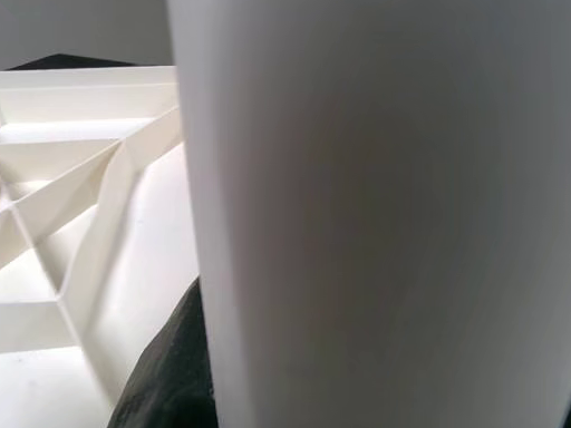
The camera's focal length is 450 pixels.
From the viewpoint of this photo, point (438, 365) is 59 mm away.
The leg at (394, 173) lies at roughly 51 mm from the camera.
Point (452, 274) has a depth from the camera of 54 mm.
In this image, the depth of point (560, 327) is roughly 60 mm.
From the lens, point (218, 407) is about 64 mm away.
